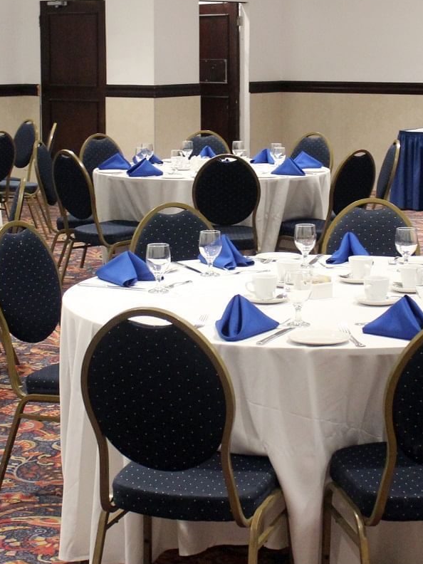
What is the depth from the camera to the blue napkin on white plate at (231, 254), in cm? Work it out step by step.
Opposite edges: (214, 261), (253, 262)
Actual size parallel to the image plane ≈ 15.4 cm
Size in pixels = √((253 - 214)² + (262 - 261)²) = 39 px
Focal length ≈ 1240 px
Depth = focal length · actual size / size in pixels = 1240 · 15.4 / 39 = 489.6 cm
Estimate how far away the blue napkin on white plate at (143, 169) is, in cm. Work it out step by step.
Opposite edges: (127, 170), (161, 167)
Actual size parallel to the image plane ≈ 22.6 cm
Size in pixels = √((161 - 127)² + (170 - 167)²) = 34 px
Depth = focal length · actual size / size in pixels = 1240 · 22.6 / 34 = 824.2 cm
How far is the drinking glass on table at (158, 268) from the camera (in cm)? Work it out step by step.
Opposite edges: (160, 242), (160, 292)
Actual size parallel to the image plane ≈ 17.1 cm
Size in pixels = 292 - 242 = 50 px
Depth = focal length · actual size / size in pixels = 1240 · 17.1 / 50 = 424.1 cm
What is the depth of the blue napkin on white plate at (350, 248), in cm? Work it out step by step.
Opposite edges: (326, 263), (367, 250)
Actual size parallel to the image plane ≈ 17.1 cm
Size in pixels = √((367 - 326)² + (263 - 250)²) = 43 px
Depth = focal length · actual size / size in pixels = 1240 · 17.1 / 43 = 493.1 cm
